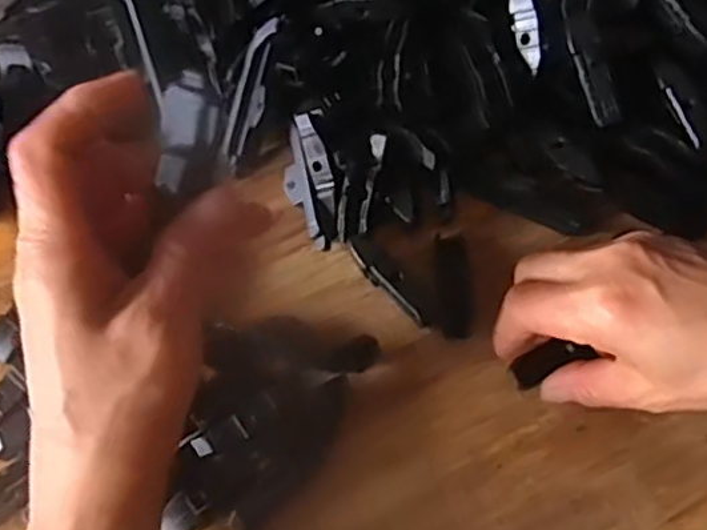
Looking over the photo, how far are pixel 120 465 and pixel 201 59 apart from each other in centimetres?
21.5

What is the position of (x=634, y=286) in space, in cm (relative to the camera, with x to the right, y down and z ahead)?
(10.2, 0.8, 26.7)

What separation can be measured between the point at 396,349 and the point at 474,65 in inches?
5.40

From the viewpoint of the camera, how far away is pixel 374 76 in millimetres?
368

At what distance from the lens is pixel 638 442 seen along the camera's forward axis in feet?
1.049

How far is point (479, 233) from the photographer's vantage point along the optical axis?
0.365 meters

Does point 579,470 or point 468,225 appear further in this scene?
point 468,225

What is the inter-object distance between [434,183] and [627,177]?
0.091 m

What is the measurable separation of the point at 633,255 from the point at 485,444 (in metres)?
0.108

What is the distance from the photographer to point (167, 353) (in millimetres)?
234

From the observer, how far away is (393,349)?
13.58 inches

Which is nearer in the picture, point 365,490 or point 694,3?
point 365,490

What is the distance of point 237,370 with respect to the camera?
1.139 feet

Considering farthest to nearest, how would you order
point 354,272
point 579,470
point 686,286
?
1. point 354,272
2. point 579,470
3. point 686,286

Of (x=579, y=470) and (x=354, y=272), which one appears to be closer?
(x=579, y=470)

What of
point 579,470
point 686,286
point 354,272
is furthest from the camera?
point 354,272

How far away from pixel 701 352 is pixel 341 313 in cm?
16.0

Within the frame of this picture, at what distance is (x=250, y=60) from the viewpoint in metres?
0.368

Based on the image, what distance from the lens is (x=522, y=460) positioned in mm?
325

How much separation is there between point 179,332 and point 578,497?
0.610 feet

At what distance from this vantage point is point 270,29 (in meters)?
0.364

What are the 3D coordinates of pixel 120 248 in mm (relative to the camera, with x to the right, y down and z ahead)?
(-74, -4, 263)

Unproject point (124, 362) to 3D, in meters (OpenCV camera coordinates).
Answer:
(-0.065, 0.029, 0.230)
